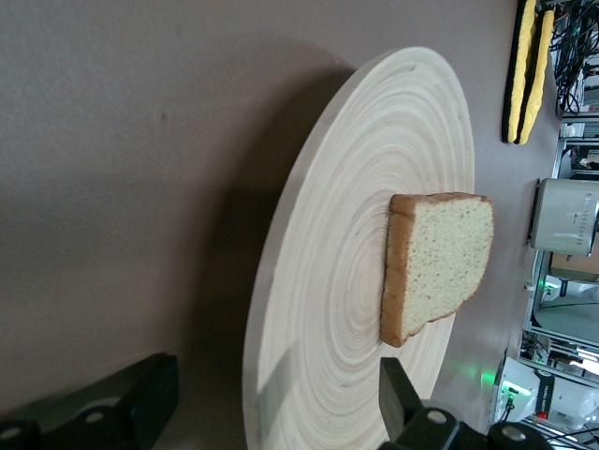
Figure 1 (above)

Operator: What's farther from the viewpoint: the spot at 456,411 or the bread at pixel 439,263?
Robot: spot at 456,411
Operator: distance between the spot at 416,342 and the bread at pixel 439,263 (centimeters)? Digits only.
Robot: 7.9
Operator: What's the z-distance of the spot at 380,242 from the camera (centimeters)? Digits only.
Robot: 26.1
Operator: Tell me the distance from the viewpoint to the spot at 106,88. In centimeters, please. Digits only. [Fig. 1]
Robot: 11.1
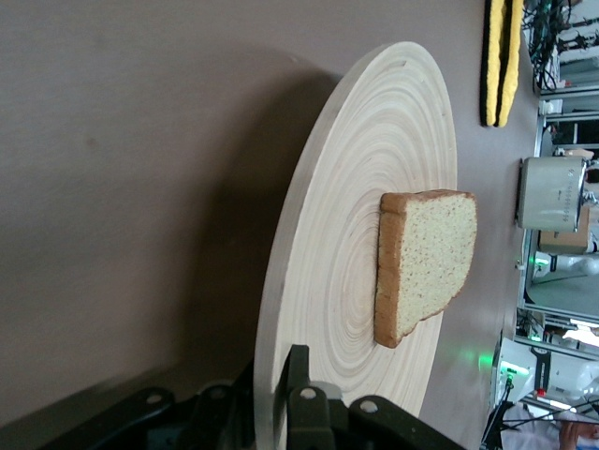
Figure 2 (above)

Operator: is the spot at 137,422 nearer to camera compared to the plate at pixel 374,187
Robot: Yes.
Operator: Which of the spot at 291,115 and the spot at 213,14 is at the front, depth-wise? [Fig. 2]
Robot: spot at 213,14
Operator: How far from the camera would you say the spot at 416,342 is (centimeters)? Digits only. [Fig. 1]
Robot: 32.0
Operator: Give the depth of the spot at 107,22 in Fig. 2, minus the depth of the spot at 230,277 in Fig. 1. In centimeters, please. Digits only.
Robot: -5.4
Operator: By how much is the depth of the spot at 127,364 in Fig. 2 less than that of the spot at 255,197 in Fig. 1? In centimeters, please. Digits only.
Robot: 4.3
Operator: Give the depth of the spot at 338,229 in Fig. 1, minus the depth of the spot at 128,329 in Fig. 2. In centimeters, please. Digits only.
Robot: 7.6
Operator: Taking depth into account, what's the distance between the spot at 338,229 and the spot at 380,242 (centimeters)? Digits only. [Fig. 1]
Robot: 6.8
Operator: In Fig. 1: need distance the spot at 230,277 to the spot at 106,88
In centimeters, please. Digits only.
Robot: 9.0
